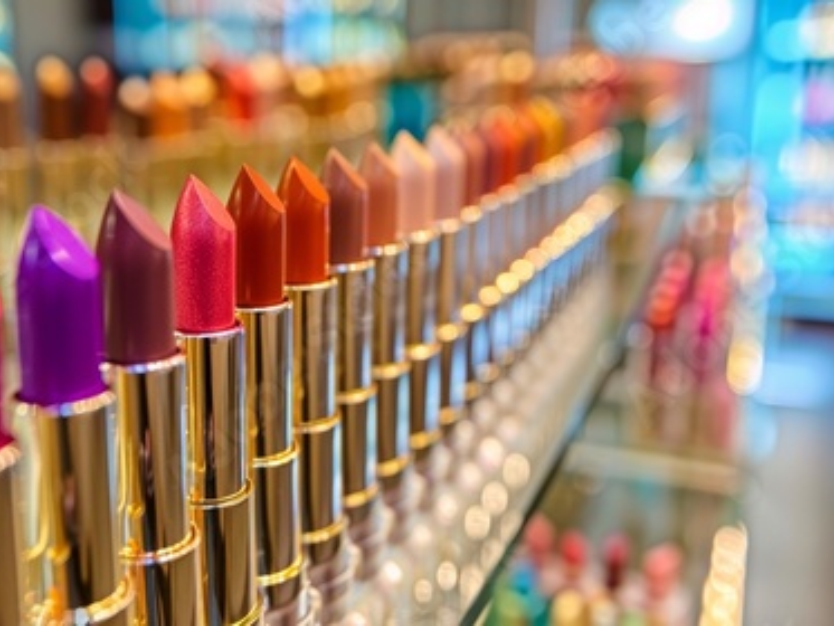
What distance is the gold lipstick tube seen at 318,441 from the camera at?
A) 0.499 m
B) 0.290 m
=> B)
Which of pixel 363,522 and pixel 218,244 is at the greater distance from the camera?
A) pixel 363,522
B) pixel 218,244
=> A)
What is the depth value of the cosmetic product seen at 354,336?
A) 0.177 m
B) 0.862 m
C) 0.300 m
D) 0.509 m
=> C)
Now determine: pixel 108,466 or pixel 329,468, which is farther from the camera?
A) pixel 329,468
B) pixel 108,466
=> A)
The cosmetic product seen at 354,336 is how far from the gold lipstick tube seen at 318,441?
A) 0.011 m
B) 0.024 m
=> B)
